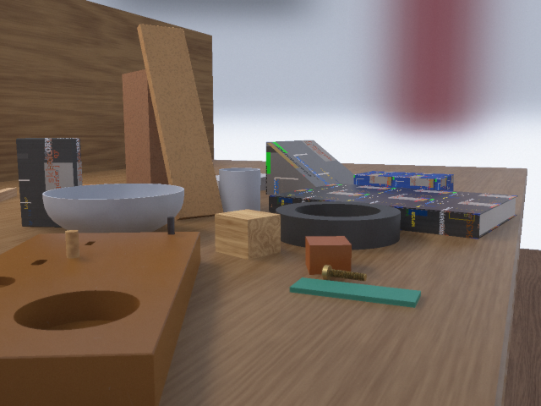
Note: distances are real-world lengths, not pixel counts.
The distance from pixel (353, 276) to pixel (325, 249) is 3.0 cm.
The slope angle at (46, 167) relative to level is 90 deg.
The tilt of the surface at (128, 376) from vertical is 0 deg.
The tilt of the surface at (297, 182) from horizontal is 90 deg.
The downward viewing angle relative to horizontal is 8 deg.
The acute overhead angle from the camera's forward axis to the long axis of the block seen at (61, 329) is 3 deg.
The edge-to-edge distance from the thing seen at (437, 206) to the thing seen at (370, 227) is 0.4 cm.
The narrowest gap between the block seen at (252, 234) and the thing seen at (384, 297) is 6.9 cm.
